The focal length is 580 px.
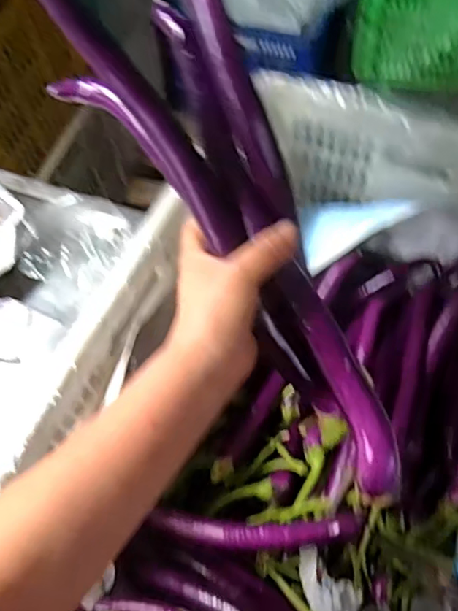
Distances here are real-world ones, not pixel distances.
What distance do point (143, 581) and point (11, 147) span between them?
0.863 meters

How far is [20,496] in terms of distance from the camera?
1.032ft

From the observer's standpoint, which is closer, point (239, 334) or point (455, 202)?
point (239, 334)

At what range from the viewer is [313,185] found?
74.0cm

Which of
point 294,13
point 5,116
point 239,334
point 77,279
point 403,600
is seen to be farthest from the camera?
point 294,13

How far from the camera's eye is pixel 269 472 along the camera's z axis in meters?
0.634

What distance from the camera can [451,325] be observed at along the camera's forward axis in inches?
25.16

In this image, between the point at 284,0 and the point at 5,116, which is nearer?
the point at 5,116

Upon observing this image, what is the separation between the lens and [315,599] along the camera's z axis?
1.851ft

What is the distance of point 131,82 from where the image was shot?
0.360 metres

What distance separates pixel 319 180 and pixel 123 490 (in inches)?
20.00

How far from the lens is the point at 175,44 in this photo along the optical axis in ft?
1.288

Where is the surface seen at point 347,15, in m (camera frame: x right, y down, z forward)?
(0.317, -0.769, 1.569)

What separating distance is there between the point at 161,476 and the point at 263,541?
26.2 cm

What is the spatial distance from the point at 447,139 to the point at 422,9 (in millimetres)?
940

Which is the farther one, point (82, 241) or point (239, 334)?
point (82, 241)

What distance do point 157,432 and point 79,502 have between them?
0.055 meters

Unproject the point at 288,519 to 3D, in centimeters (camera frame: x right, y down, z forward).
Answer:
(6.3, 22.5, 59.7)

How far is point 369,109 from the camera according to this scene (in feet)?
2.022

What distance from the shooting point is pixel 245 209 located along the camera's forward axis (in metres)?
0.383

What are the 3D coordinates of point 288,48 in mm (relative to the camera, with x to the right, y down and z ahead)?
(148, -623, 1439)

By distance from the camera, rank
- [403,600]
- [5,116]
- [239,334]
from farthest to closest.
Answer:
[5,116]
[403,600]
[239,334]

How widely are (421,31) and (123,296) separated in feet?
3.993
